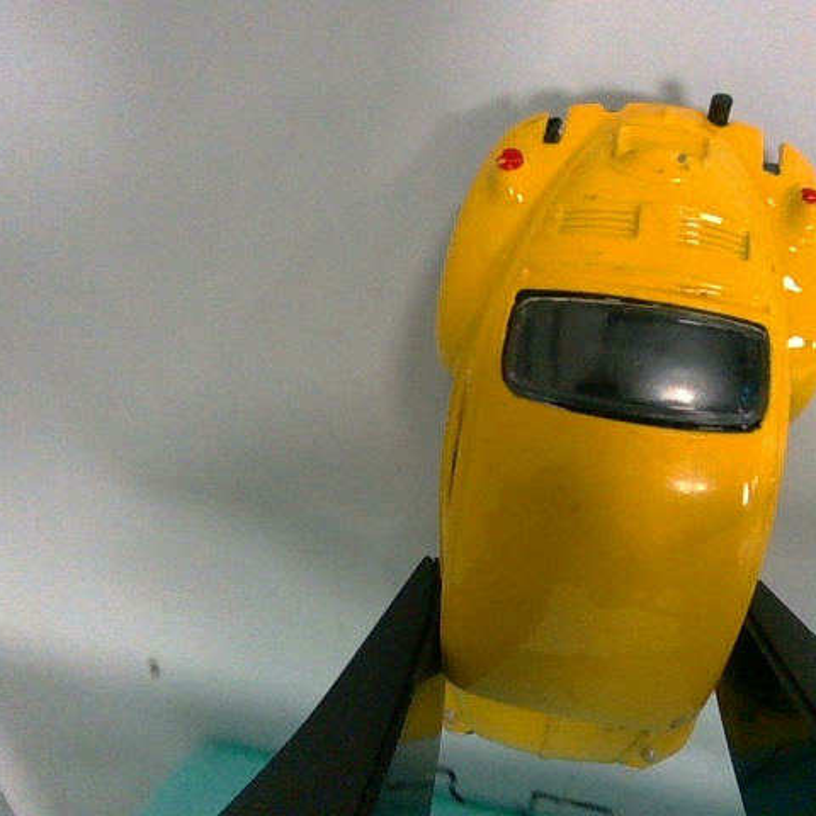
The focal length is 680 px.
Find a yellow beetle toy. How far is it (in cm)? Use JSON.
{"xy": [624, 441], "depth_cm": 6.7}
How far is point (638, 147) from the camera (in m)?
0.075
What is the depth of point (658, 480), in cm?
6.7
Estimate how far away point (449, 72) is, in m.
0.090
